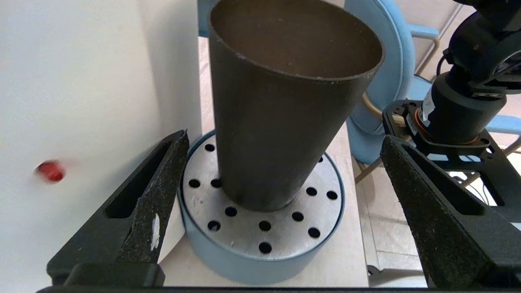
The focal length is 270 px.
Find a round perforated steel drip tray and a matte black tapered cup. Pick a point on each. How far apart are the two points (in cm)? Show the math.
Round perforated steel drip tray: pixel (257, 246), depth ≈ 16.3 cm
Matte black tapered cup: pixel (297, 52), depth ≈ 15.2 cm
Offset across the image ≈ 11.8 cm
Depth offset = 16.3 − 15.2 = 1.1 cm
Distance = √(offset across the image² + depth offset²) = √(11.8² + 1.1²) = 11.9 cm
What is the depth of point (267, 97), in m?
0.100
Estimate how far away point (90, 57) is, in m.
0.077
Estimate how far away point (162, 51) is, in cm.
11.3
